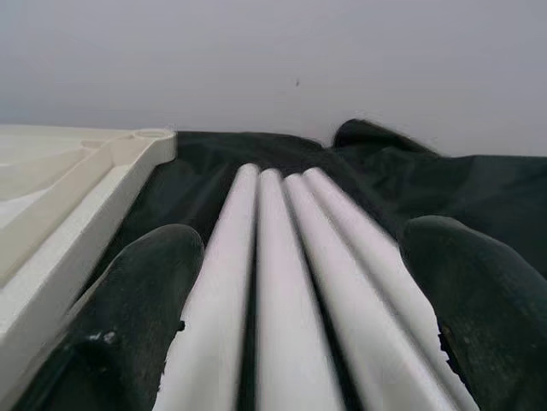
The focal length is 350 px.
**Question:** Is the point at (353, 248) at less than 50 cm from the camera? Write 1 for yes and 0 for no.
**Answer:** 1

